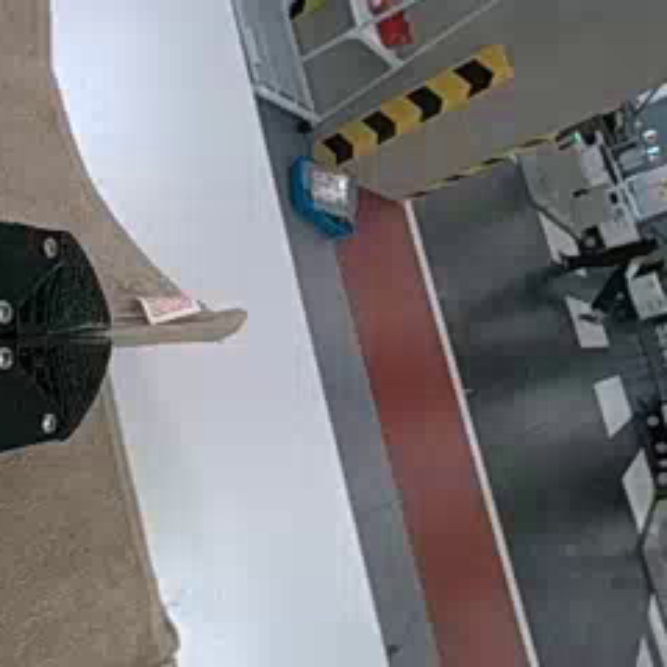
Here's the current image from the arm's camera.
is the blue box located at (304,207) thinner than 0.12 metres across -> No.
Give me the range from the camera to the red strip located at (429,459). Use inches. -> About 103.9 inches.
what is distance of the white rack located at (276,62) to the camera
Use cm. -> About 223.8 centimetres.
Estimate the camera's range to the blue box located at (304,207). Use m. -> About 2.178 metres.
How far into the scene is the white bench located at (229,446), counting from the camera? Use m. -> About 0.395 metres.
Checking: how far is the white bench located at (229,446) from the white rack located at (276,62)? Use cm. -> About 213.4 centimetres.
